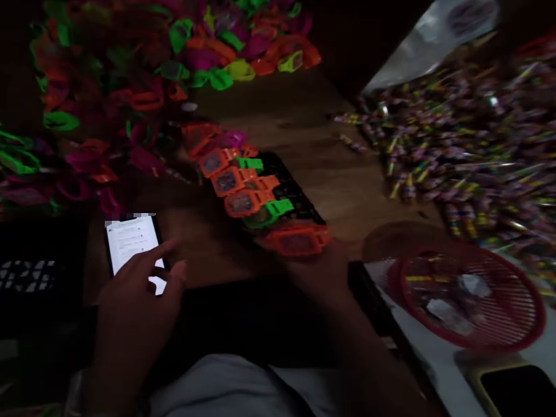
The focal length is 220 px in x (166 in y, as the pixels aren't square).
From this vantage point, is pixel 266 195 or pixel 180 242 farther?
pixel 180 242

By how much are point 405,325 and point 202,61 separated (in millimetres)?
611

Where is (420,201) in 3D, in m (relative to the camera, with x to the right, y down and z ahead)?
(0.193, -0.014, 0.383)

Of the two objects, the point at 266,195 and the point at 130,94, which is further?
the point at 130,94

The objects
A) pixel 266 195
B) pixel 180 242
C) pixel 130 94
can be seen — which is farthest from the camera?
pixel 130 94

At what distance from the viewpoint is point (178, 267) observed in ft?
0.66

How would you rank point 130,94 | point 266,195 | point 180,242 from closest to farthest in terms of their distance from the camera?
point 266,195 → point 180,242 → point 130,94

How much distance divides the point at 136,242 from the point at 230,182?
0.569 ft

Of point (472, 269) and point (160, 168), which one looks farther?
point (472, 269)

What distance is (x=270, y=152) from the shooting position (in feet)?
1.21

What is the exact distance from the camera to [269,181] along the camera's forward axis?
230 millimetres

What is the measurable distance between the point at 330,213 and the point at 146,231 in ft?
0.85

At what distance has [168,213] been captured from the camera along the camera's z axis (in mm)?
294

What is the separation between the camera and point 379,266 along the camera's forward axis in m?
0.34

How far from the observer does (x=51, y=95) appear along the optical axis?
28.4 centimetres

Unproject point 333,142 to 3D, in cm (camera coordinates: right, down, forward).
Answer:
(8.7, -14.6, 40.5)

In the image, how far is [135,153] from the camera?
281 millimetres

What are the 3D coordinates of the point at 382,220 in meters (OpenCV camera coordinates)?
(0.137, 0.021, 0.359)

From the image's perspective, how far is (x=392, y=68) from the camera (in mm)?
380

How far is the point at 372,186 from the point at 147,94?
429mm

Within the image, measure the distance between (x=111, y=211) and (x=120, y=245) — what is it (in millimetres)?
65

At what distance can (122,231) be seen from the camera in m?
0.26

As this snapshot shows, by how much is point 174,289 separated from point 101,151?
0.30 meters
